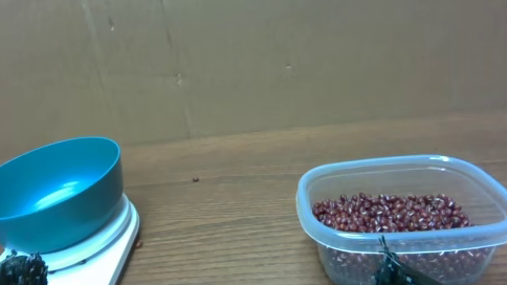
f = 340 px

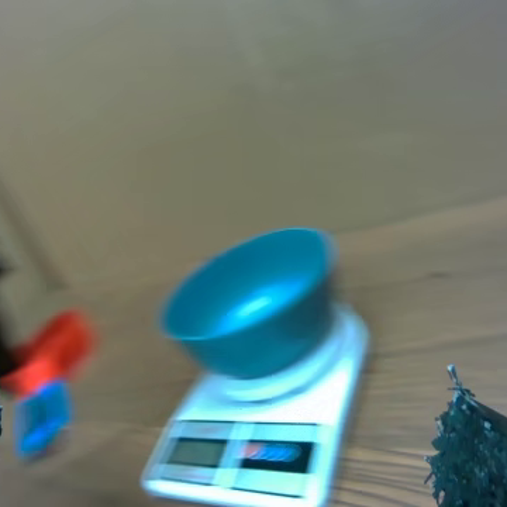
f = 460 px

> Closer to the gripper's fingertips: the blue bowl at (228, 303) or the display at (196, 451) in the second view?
The display
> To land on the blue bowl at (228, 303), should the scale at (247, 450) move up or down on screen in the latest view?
Up
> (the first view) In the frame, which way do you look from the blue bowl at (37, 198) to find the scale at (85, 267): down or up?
Down
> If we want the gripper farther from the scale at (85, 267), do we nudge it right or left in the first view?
Right
